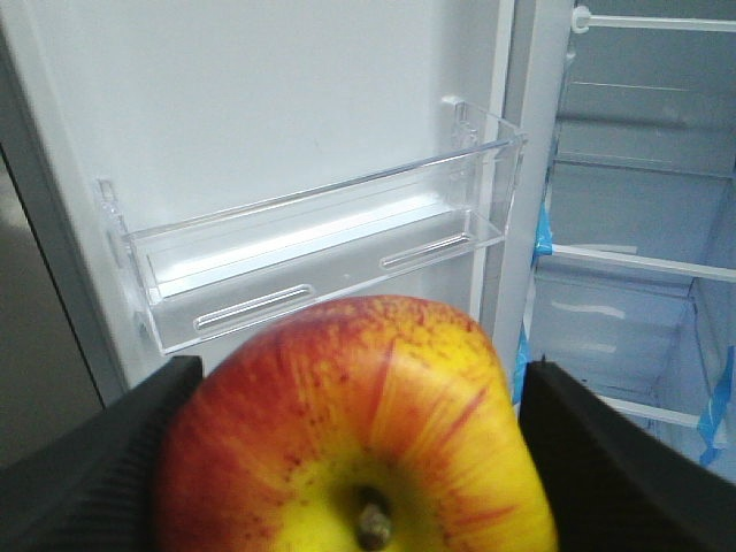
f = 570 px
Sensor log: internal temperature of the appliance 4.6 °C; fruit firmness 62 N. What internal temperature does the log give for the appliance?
The log gives an internal temperature of 4.6 °C.

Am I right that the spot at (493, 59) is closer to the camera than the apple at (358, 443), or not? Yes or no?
No.

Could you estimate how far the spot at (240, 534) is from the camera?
8.3 centimeters.

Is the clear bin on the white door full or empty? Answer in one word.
Empty

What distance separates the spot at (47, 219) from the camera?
33.4 centimeters.

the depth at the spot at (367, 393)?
8.7 centimeters.

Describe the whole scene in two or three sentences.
A round red and yellow fruit is held up close to the camera between dark gripper fingers. Behind it is an open refrigerator with a clear plastic bin on its door. Empty shelves and bits of blue tape can be seen inside on the right.

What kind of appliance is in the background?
A refrigerator

